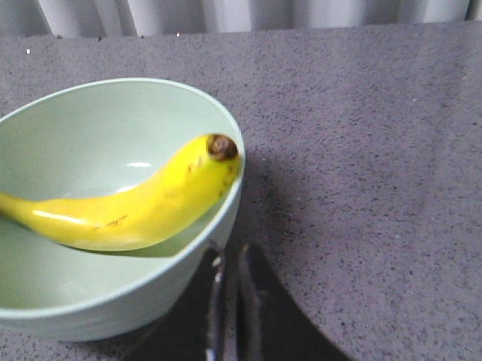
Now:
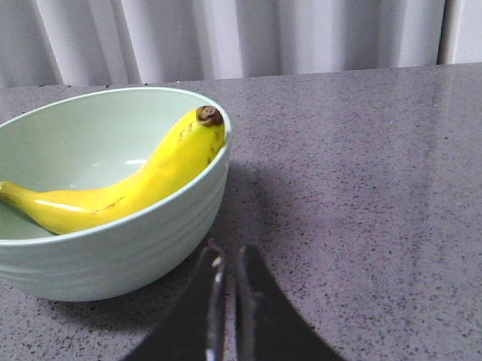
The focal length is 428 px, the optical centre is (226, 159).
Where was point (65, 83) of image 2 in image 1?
[53, 33]
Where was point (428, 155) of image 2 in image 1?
[455, 146]
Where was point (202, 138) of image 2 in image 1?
[214, 173]
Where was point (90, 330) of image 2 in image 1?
[98, 357]
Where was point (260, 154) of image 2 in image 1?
[271, 139]
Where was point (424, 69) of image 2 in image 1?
[453, 27]
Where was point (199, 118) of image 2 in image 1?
[210, 151]
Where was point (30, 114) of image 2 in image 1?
[17, 113]
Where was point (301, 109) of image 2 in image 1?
[314, 77]
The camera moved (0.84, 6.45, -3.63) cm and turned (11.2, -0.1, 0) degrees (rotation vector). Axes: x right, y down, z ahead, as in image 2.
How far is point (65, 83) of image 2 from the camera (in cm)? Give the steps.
Same point in image 1: (53, 33)
Lens distortion: small
Without the rotation = (53, 33) rotated by (-11.2, 0.1, 0) degrees = (60, 120)
Parallax in y = 120 - 83 = 37 px
Pixels from centre = 120 - 159 = -39 px
Depth = (focal length * move down - pixels from centre * move ahead) / parallax = (428 * 6.45 - (-39) * (-3.63)) / 37 = (2760.6 - 141.57) / 37 = 2619.03 / 37 = 70.8 cm
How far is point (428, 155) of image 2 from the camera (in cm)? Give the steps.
Same point in image 1: (455, 146)
Lens distortion: small
Without the rotation = (455, 146) rotated by (-11.2, 0.1, 0) degrees = (459, 230)
Parallax in y = 230 - 155 = 75 px
Pixels from centre = 230 - 159 = 71 px
Depth = (focal length * move down - pixels from centre * move ahead) / parallax = (428 * 6.45 - 71 * (-3.63)) / 75 = (2760.6 - (-257.73)) / 75 = 3018.33 / 75 = 40.2 cm
